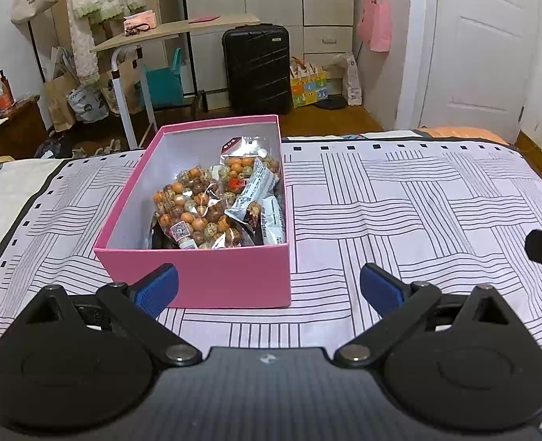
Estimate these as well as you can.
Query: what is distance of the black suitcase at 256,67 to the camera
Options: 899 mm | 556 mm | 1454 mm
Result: 1454 mm
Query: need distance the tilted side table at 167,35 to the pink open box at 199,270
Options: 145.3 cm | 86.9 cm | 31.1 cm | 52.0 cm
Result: 86.9 cm
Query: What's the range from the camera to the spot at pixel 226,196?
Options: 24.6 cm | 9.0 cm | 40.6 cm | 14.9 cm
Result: 40.6 cm
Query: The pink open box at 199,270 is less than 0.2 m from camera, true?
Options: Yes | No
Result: No
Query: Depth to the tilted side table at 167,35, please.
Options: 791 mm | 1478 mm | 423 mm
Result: 791 mm
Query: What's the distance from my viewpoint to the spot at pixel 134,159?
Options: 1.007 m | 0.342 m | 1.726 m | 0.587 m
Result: 0.587 m
